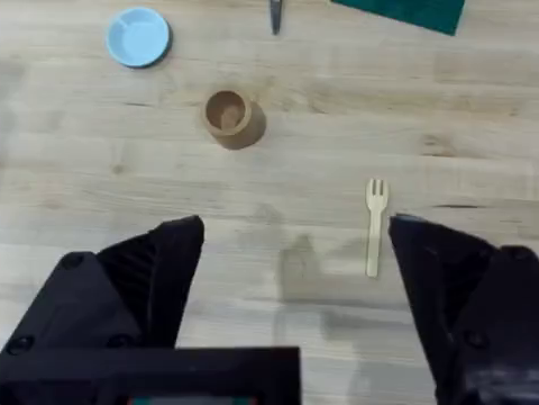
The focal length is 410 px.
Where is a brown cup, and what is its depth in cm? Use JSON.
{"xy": [233, 116], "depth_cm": 47.4}
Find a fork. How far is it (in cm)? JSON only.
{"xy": [376, 189], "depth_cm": 48.0}
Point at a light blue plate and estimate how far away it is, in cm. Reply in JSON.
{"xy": [139, 32], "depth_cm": 52.2}
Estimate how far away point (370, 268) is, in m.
0.468
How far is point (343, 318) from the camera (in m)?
0.462
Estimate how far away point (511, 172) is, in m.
0.478
